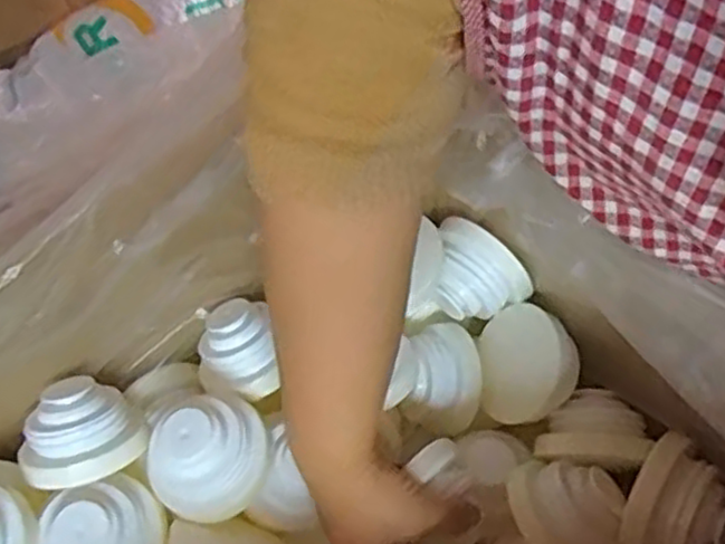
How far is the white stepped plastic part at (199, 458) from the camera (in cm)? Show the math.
Opposite edges: (206, 393), (206, 523)
Actual size ≈ 8.8 cm
Apparent size = 523 - 393 = 130 px
Focal length ≈ 770 px
Depth = focal length · actual size / apparent size = 770 · 8.8 / 130 = 52.1 cm
